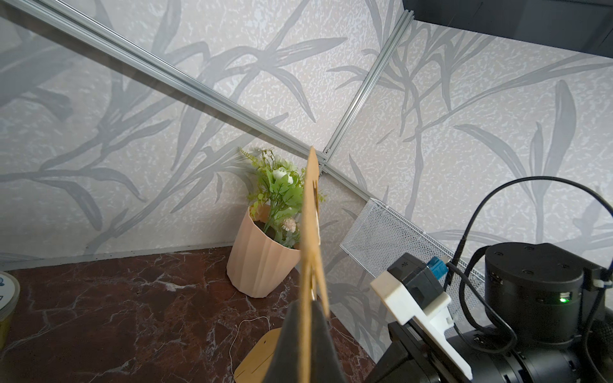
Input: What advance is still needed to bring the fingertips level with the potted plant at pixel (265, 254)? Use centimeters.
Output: Estimated 33.9 cm.
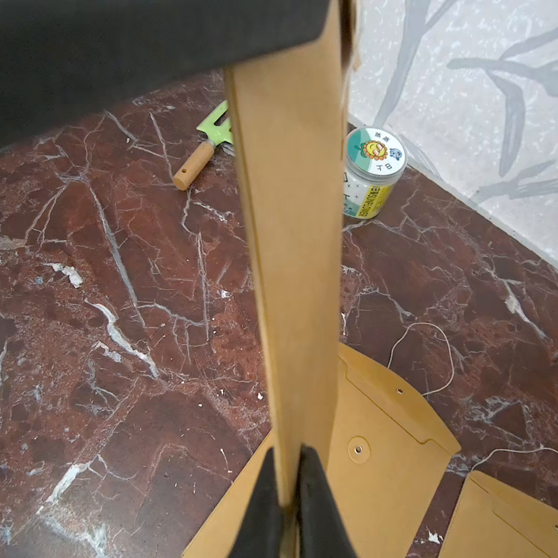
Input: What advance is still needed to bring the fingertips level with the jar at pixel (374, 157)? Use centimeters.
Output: Estimated 35.9 cm.
